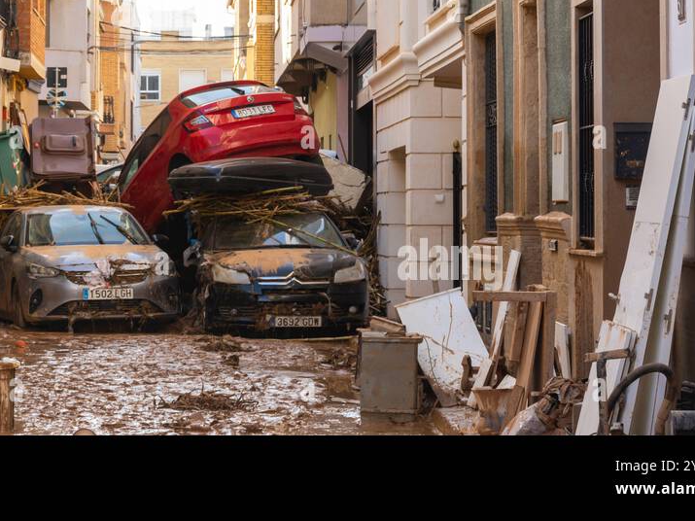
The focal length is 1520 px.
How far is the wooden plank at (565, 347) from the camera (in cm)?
996.1
